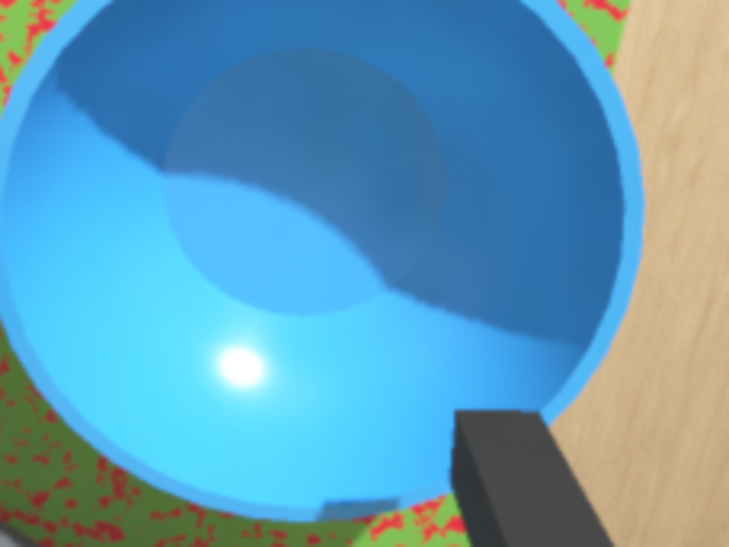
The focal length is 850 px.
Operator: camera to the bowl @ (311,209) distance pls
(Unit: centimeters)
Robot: 16.0 cm.
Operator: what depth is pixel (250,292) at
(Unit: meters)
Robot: 0.166 m.
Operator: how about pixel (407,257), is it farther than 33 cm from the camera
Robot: No.
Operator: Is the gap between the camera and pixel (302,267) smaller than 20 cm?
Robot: Yes.
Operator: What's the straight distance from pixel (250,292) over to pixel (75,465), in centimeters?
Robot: 5.8 cm.
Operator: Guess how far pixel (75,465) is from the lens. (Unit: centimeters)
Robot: 18.4 cm.
